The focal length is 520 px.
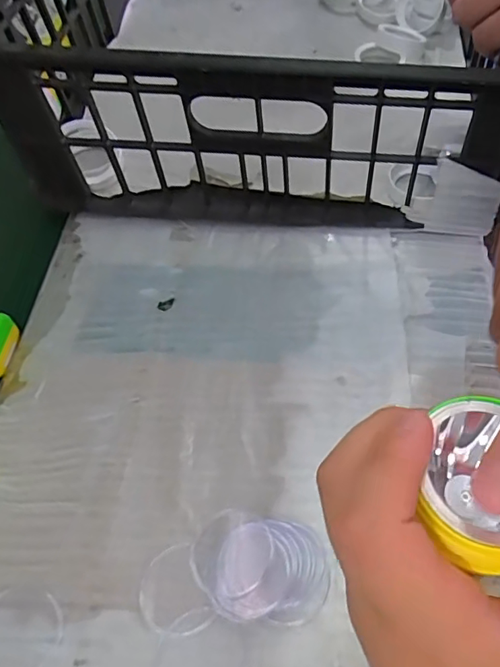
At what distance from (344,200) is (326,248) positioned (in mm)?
44

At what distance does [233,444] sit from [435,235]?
0.224 metres

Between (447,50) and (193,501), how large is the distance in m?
0.517

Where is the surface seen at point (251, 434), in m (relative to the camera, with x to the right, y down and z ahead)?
(0.003, 0.063, 0.329)

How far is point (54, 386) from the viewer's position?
359 millimetres

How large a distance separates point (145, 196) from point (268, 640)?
32.7 cm

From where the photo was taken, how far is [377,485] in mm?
132

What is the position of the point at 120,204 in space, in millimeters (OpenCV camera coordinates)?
(-100, -103, 437)

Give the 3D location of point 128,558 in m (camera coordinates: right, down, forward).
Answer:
(-0.064, 0.123, 0.297)

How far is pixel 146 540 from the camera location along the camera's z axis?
0.301m

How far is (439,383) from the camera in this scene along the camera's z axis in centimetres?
33.0

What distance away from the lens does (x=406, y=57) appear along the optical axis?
0.509 metres

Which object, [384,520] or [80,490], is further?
[80,490]

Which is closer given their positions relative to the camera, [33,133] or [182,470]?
[182,470]

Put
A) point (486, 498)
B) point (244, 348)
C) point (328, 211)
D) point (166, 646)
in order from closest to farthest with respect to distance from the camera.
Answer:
point (486, 498) → point (166, 646) → point (244, 348) → point (328, 211)

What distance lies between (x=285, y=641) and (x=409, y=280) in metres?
0.247

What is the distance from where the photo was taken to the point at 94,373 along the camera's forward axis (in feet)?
1.186

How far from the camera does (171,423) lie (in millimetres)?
338

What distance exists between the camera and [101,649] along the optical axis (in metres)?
0.275

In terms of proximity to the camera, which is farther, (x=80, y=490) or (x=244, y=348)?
(x=244, y=348)

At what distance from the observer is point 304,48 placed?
0.563 metres

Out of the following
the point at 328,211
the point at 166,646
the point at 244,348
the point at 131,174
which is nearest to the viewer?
the point at 166,646

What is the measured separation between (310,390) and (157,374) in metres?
0.101
